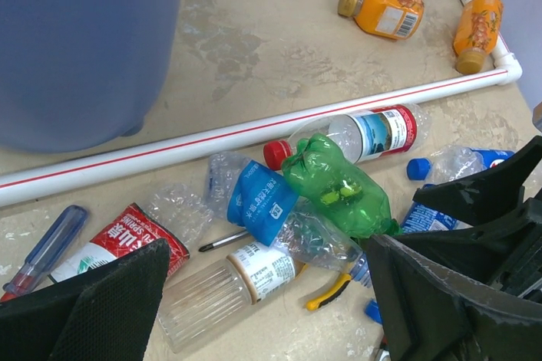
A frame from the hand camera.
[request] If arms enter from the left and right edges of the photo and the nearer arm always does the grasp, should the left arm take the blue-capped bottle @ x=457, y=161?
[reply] No
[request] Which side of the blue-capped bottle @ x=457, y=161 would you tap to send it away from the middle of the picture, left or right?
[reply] Left
